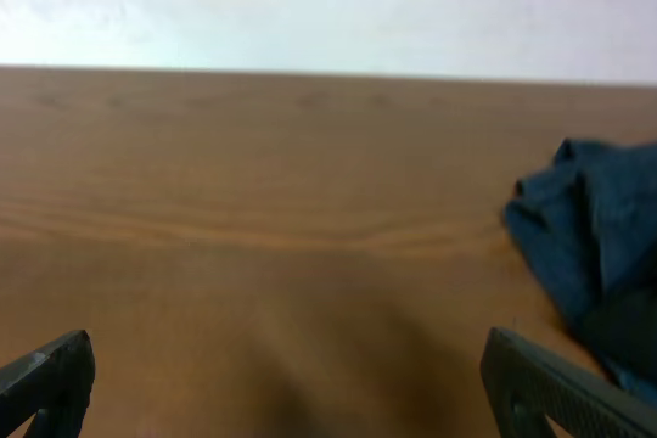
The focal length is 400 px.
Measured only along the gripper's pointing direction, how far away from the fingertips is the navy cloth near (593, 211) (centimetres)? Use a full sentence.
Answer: The forward distance from the fingertips along the tool axis to the navy cloth near (593, 211) is 16.9 centimetres.
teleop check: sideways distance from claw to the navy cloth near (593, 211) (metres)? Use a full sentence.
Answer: Seen from the wrist camera, the navy cloth near (593, 211) is offset from the fingertips by 0.205 metres right.
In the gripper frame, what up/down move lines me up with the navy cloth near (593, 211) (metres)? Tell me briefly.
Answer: The gripper should go 0.033 metres down.
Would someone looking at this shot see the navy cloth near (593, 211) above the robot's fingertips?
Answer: Yes.
